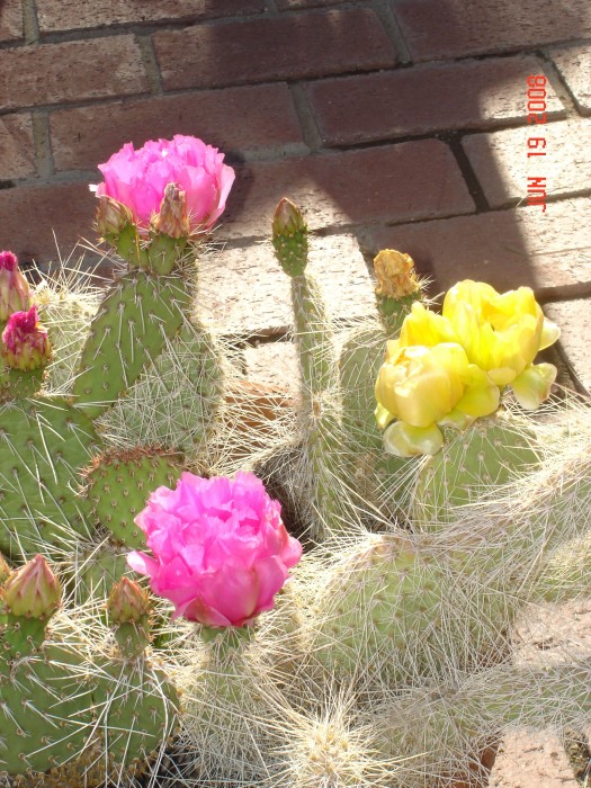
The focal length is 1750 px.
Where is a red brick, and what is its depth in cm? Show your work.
Location: (424, 99)
Endpoints: (316, 113), (551, 90)
Span in the image = √((551 − 316)² + (113 − 90)²) = 236 px
True span ≈ 22.5 cm
Distance = focal length × true span ÷ span in the image = 1750 × 22.5 ÷ 236 = 166.8 cm
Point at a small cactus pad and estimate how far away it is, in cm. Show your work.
Location: (378, 606)
Endpoints: (332, 668), (418, 552)
Span in the image = √((418 − 332)² + (668 − 552)²) = 144 px
True span ≈ 7.2 cm
Distance = focal length × true span ÷ span in the image = 1750 × 7.2 ÷ 144 = 87.5 cm
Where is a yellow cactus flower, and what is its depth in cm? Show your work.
Location: (429, 393)
Endpoints: (376, 418), (482, 370)
Span in the image = √((482 − 376)² + (418 − 370)²) = 116 px
True span ≈ 5.5 cm
Distance = focal length × true span ÷ span in the image = 1750 × 5.5 ÷ 116 = 83.0 cm
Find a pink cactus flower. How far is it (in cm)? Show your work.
Location: (215, 549)
Endpoints: (148, 504), (280, 588)
Span in the image = √((280 − 148)² + (588 − 504)²) = 156 px
True span ≈ 7.0 cm
Distance = focal length × true span ÷ span in the image = 1750 × 7.0 ÷ 156 = 78.5 cm
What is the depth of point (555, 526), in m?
0.834
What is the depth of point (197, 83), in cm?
171.8
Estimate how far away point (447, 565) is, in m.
0.852
